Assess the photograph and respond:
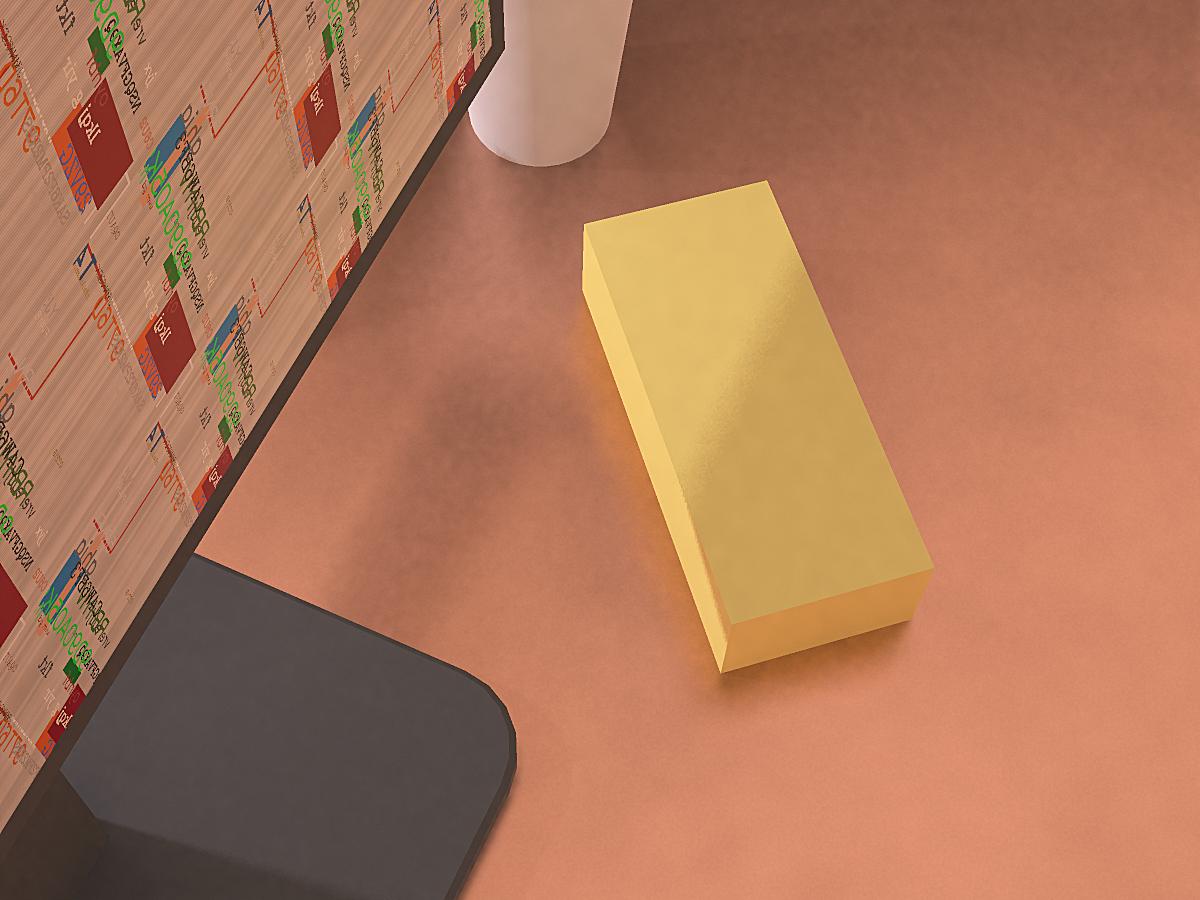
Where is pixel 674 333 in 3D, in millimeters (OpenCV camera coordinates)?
(22, -34, 529)

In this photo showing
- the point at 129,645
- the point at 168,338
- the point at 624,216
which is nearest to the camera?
the point at 168,338

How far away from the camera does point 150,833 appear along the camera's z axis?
481 mm

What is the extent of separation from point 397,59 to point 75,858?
0.719 feet

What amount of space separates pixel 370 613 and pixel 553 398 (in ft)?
0.29

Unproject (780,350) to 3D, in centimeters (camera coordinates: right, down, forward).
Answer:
(5.3, -2.9, 52.7)

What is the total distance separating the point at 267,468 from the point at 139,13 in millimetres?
248

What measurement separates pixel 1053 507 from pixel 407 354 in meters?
0.20

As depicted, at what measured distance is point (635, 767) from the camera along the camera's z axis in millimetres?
503

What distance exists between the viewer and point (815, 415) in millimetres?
516

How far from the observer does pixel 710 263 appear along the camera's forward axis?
1.774 feet

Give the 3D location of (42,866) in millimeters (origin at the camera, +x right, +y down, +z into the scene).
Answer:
(-138, 103, 444)

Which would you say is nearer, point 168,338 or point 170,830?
point 168,338

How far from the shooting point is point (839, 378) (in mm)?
522

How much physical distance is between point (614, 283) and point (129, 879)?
217 millimetres

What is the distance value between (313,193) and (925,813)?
239 millimetres

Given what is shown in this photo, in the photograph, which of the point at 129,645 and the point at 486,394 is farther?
the point at 486,394

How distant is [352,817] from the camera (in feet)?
1.59

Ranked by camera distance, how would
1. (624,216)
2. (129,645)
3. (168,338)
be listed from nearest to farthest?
(168,338) → (129,645) → (624,216)

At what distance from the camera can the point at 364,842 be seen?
1.577ft

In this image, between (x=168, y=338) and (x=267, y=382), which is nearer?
(x=168, y=338)

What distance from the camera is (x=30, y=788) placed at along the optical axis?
395mm

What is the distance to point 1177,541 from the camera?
21.27 inches
